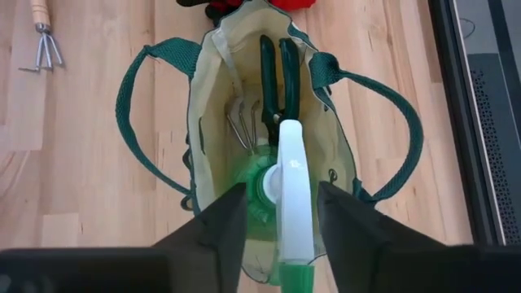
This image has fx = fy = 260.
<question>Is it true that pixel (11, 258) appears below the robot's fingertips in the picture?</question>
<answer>yes</answer>
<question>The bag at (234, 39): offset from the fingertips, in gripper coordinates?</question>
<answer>left by 3.2cm / up by 6.3cm / forward by 13.8cm</answer>
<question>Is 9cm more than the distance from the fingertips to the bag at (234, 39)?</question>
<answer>no</answer>
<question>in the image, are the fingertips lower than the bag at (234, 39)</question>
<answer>yes</answer>
